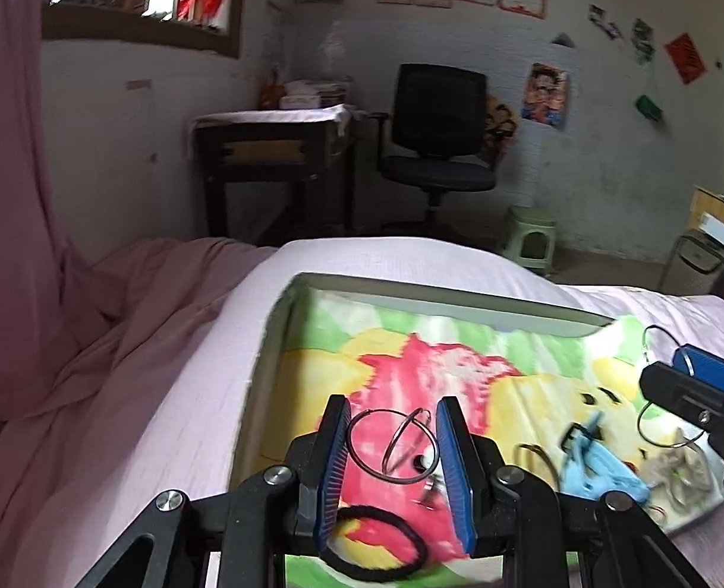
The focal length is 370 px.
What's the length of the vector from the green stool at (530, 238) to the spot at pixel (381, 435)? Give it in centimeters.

173.9 cm

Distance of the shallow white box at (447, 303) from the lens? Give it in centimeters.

33.7 cm

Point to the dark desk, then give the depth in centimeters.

(274, 161), 90.6 cm

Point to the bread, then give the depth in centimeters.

not in this picture

